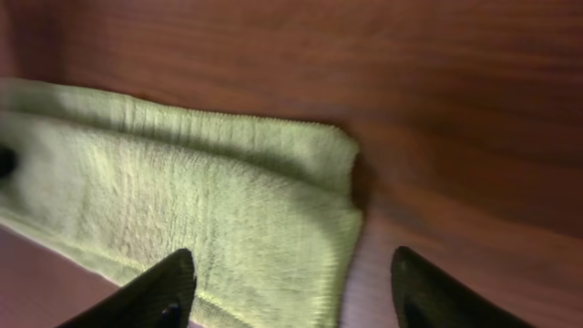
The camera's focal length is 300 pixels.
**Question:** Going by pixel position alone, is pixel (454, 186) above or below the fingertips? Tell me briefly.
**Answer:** In the picture, pixel (454, 186) is above the fingertips.

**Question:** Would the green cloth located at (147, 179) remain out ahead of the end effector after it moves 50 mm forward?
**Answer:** yes

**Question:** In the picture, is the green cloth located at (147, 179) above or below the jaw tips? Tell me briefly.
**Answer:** The green cloth located at (147, 179) appears above the jaw tips in the picture.

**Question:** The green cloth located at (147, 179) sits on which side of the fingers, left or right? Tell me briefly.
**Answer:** Left, as far as I can tell.

